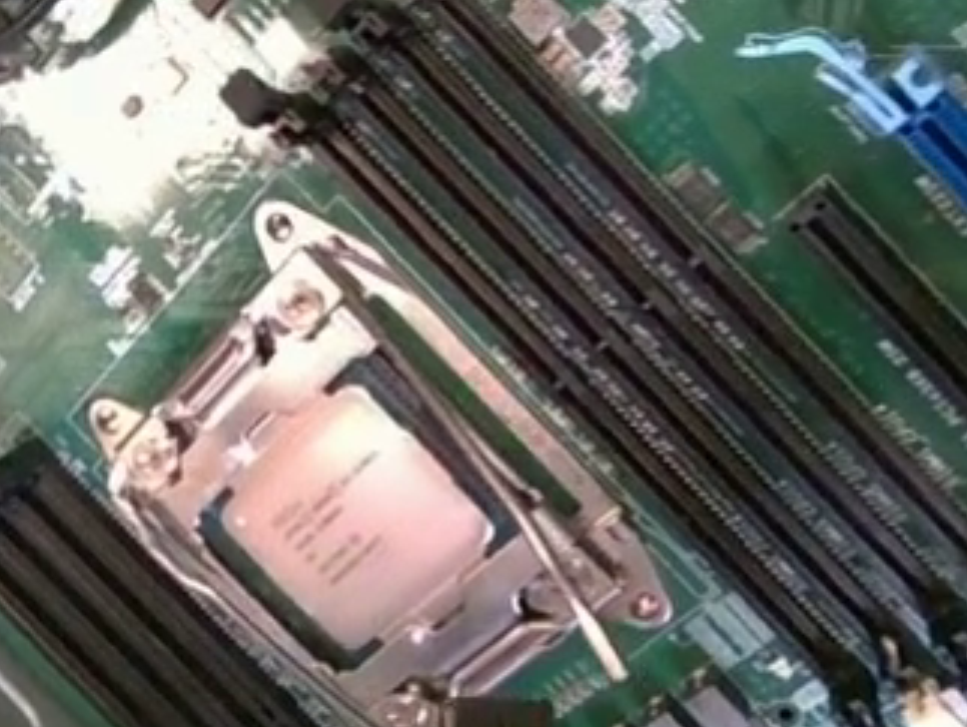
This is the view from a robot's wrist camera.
Operator: Please tell me the depth of the motherboard seen at <650, 46> as seen from the camera. I need it in mm.
Robot: 186 mm.
Operator: Does the cpu seen at <349, 518> stretch wider than 100 mm?
Robot: Nope.
Operator: Tell me how far into the scene the cpu seen at <349, 518> sits, measured from the camera. I need it in mm.
Robot: 221 mm.
Operator: Please compute the straight-line distance between the motherboard seen at <650, 46> and the cpu seen at <349, 518>. I need it in mm.
Robot: 98 mm.
